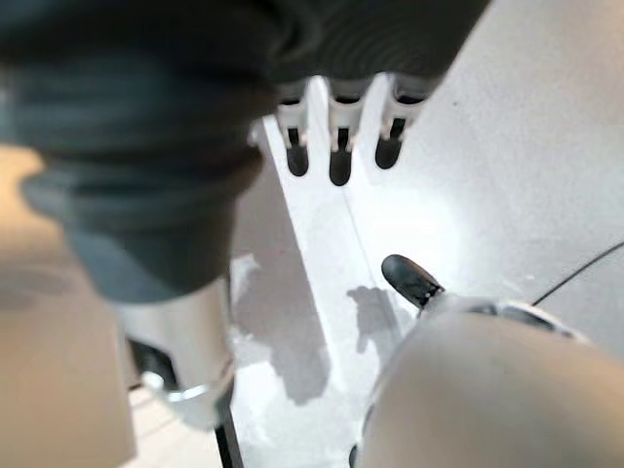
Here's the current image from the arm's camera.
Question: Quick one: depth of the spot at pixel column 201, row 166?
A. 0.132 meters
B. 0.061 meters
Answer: B. 0.061 meters

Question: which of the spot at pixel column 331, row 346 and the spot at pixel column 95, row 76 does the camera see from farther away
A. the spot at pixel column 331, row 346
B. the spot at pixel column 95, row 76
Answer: A. the spot at pixel column 331, row 346

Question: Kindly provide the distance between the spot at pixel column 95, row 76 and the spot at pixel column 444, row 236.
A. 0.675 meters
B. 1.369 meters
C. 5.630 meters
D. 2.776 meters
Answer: A. 0.675 meters

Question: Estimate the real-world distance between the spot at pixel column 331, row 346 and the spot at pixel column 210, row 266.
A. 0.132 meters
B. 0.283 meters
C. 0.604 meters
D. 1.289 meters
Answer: C. 0.604 meters

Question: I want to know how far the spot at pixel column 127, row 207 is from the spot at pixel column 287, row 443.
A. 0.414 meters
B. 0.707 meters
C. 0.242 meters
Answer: B. 0.707 meters

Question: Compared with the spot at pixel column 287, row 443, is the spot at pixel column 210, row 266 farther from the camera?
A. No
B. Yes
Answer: A. No

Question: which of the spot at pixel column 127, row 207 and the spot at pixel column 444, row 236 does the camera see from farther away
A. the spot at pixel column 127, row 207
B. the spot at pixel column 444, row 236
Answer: B. the spot at pixel column 444, row 236

